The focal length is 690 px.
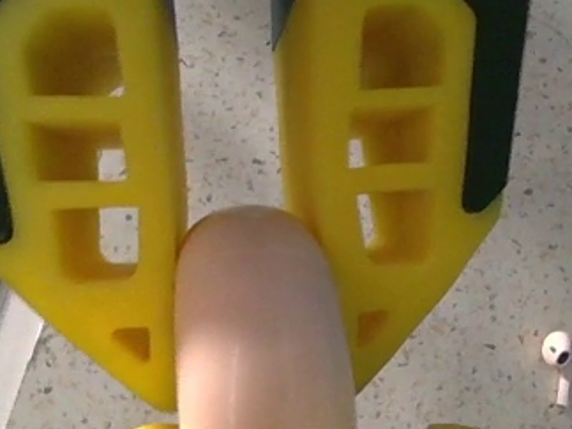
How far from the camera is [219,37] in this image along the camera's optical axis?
0.319 m

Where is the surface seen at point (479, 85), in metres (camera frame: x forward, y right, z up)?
(0.083, 0.023, 0.016)

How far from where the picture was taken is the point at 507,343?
0.985 feet

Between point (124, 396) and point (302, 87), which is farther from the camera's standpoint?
point (124, 396)

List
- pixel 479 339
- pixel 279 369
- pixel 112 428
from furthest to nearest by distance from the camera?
pixel 479 339 > pixel 112 428 > pixel 279 369

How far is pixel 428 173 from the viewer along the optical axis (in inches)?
3.41

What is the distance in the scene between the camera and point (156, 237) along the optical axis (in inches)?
3.36

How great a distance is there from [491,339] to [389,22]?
0.798 ft

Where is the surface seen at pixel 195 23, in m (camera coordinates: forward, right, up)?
(0.319, -0.042, 0.088)

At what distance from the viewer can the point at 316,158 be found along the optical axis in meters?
0.085

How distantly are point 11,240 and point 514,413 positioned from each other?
0.856 feet

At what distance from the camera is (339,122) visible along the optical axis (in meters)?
0.084

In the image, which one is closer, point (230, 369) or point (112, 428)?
point (230, 369)

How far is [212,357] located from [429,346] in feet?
0.769

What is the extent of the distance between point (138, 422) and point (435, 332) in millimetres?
129

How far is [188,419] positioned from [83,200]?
2.8cm

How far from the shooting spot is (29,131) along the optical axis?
7.9 centimetres

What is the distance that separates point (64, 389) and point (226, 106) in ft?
0.453

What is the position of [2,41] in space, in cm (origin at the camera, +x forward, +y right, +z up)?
(7.5, -3.1, 1.9)

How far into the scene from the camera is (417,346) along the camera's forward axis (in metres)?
0.296

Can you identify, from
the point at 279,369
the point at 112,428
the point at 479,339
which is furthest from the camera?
the point at 479,339

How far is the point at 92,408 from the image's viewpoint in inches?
11.01

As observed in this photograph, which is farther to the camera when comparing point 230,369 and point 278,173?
point 278,173
